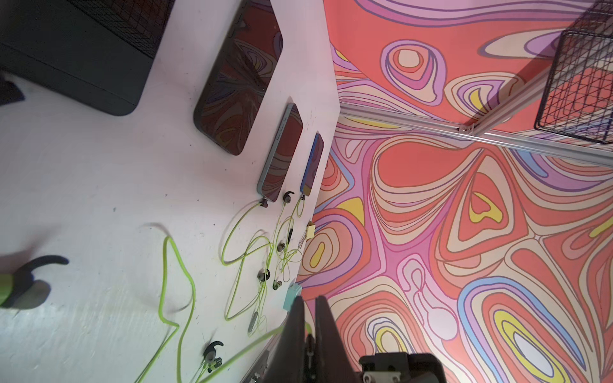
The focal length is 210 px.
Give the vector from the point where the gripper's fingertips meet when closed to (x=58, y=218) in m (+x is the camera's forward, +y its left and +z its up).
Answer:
(0.016, 0.130, 0.036)

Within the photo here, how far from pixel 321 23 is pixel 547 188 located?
805mm

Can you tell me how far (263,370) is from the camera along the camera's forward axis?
531mm

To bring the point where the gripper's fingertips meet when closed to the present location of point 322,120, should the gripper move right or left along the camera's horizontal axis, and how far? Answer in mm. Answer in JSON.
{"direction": "right", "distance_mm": 40}

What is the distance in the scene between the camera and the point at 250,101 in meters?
0.236

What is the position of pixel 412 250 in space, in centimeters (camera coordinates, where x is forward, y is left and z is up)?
(71.3, -35.1, -19.4)

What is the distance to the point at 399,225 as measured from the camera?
0.731m

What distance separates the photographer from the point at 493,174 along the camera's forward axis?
688 millimetres

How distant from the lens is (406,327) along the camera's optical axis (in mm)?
690

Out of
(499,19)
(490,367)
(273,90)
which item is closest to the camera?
(273,90)

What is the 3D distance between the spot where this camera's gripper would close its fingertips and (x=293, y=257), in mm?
545

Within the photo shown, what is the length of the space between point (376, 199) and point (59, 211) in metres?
0.748

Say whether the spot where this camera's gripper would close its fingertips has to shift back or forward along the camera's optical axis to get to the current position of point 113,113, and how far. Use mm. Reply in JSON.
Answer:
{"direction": "forward", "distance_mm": 23}

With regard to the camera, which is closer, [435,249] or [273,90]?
[273,90]

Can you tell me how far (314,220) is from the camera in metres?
0.803

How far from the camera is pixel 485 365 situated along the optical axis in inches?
24.90

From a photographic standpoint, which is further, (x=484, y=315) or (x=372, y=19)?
(x=484, y=315)

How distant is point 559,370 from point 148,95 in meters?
1.064

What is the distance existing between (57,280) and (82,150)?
6.8cm

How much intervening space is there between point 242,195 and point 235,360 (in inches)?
12.12

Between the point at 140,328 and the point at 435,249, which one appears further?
the point at 435,249

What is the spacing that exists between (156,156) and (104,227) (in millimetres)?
52

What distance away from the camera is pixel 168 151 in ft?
0.532

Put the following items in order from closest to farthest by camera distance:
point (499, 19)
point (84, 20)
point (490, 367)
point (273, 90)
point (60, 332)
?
point (84, 20) < point (60, 332) < point (273, 90) < point (499, 19) < point (490, 367)

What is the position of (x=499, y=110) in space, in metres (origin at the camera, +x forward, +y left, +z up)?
(0.550, -0.496, 0.188)

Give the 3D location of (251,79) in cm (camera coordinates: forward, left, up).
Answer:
(22.7, 5.9, 10.8)

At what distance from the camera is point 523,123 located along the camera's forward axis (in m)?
0.602
